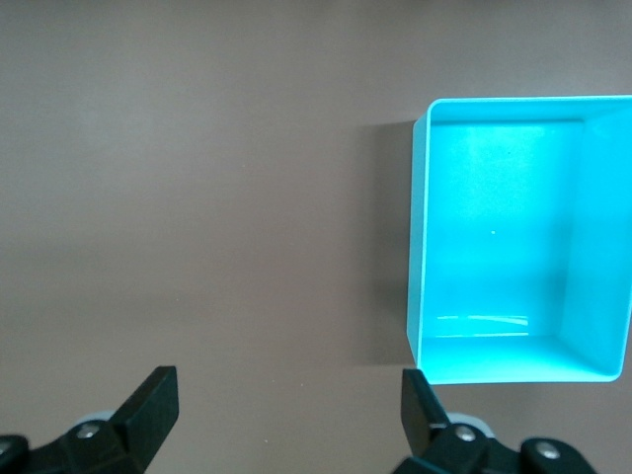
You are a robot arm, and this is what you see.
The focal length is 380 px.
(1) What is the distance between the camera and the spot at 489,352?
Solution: 50.2 cm
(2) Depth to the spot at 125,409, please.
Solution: 11.8 cm
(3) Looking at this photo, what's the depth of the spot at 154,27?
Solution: 46.8 cm
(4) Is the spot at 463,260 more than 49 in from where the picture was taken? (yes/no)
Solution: no
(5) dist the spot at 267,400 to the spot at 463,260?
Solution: 35.0 cm
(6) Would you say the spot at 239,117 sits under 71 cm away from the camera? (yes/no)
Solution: yes
